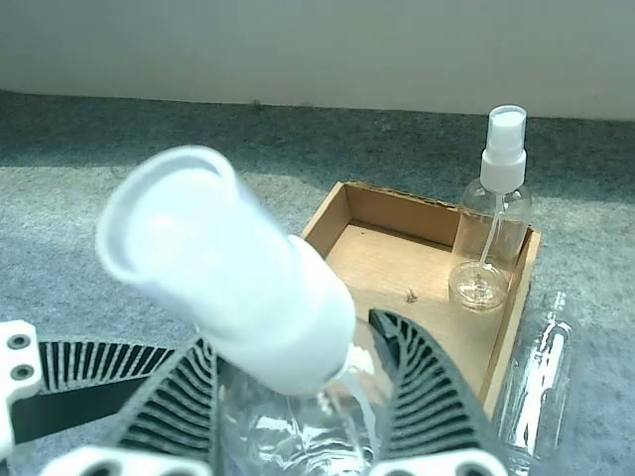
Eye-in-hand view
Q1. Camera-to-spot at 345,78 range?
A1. I'd estimate 18.5 in.

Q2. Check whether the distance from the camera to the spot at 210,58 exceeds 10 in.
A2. yes

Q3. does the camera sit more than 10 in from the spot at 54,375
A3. no

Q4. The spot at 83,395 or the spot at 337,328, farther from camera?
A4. I think the spot at 83,395.

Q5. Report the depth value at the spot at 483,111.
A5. I'd say 17.9 in.

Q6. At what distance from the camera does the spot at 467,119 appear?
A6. That's 17.9 in.

